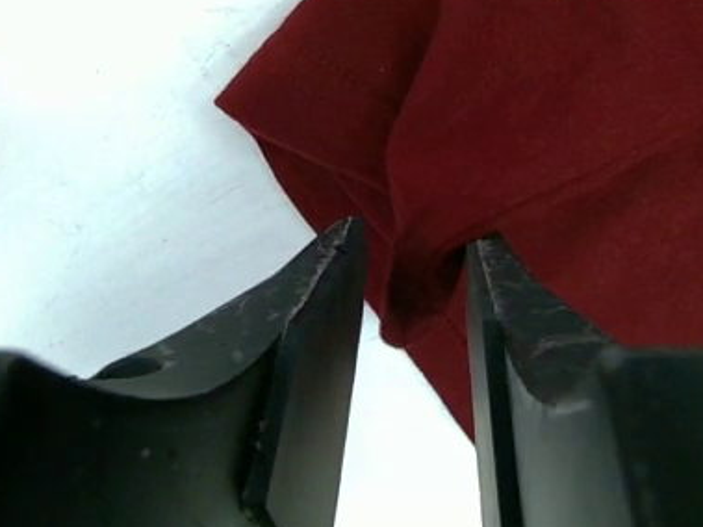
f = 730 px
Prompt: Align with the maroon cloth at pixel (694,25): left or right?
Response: right

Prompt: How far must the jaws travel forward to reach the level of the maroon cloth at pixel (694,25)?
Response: approximately 4.0 cm

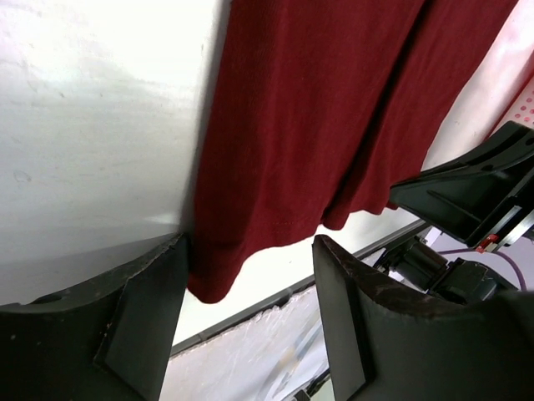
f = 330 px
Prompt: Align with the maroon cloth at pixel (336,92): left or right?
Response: right

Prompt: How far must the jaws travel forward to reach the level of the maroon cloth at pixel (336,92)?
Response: approximately 5.5 cm

